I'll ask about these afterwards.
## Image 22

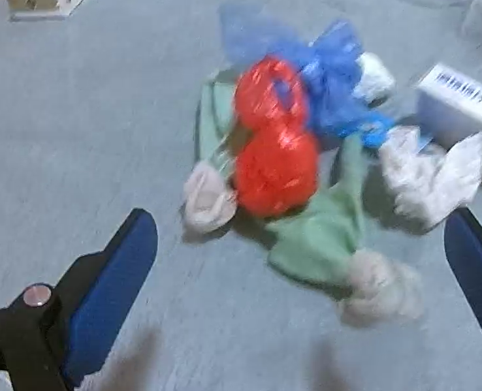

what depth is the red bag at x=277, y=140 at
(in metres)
0.219
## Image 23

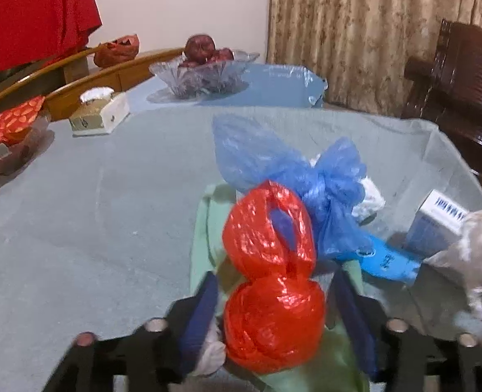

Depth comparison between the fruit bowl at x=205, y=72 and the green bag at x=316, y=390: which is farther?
fruit bowl
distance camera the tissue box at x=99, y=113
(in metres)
0.415
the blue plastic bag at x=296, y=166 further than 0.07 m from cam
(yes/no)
Yes
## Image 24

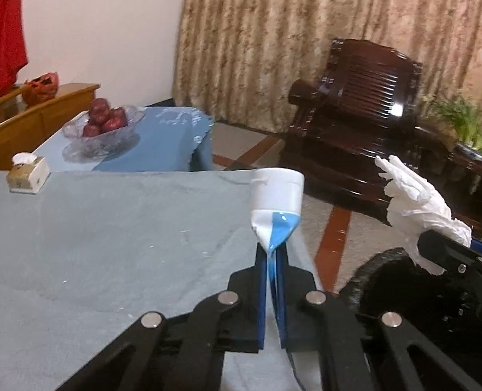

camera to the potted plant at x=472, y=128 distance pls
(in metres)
0.976
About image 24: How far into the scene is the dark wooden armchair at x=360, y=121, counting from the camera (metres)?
1.551
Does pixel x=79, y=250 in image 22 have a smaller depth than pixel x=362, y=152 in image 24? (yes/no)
Yes
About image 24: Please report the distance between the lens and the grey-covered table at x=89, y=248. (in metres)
0.356
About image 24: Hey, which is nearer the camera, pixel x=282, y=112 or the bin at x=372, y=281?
bin at x=372, y=281
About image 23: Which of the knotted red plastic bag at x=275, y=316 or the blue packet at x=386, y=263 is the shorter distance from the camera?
knotted red plastic bag
